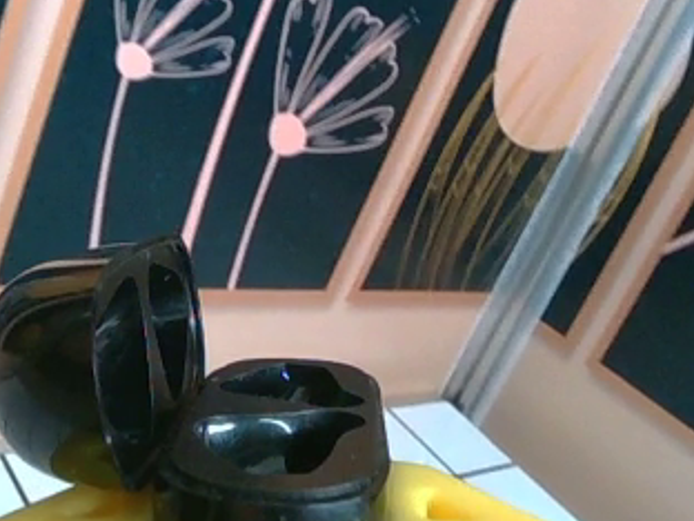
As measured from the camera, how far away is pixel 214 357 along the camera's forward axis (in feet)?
2.382

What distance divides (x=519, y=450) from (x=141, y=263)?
0.930m

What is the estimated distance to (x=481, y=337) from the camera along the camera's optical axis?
978mm

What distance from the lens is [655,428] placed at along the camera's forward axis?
34.63 inches

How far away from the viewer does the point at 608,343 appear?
2.992 ft

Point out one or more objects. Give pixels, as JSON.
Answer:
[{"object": "open black charging case", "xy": [268, 468]}]

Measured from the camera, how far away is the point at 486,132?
802 millimetres

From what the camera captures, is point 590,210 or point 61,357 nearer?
point 61,357

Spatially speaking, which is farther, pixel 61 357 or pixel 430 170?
pixel 430 170

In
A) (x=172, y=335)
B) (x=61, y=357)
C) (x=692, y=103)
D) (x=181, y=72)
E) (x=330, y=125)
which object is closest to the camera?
(x=61, y=357)

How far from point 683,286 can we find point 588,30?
257 mm

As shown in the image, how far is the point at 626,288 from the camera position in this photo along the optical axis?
90.1 cm

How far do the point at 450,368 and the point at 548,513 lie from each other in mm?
202

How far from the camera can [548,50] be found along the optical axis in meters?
0.795

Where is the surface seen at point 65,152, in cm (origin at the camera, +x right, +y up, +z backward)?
(-17.5, 6.7, -53.1)

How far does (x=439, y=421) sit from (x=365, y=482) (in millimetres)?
840

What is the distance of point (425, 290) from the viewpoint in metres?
0.874

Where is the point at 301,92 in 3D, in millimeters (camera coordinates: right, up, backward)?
(-33, 122, -631)
